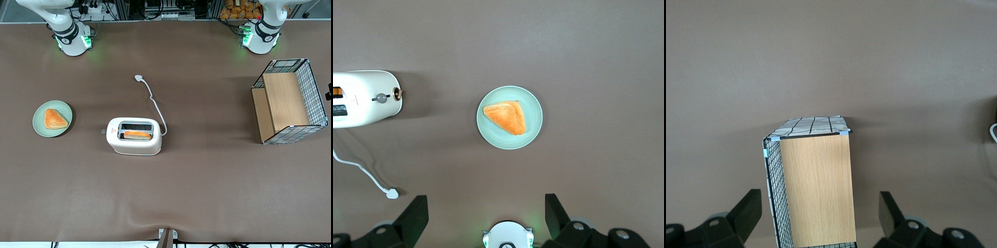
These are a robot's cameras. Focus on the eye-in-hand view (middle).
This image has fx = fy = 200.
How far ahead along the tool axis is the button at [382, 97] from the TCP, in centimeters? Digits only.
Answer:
33.0
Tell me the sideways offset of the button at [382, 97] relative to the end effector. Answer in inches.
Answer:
10.9 left
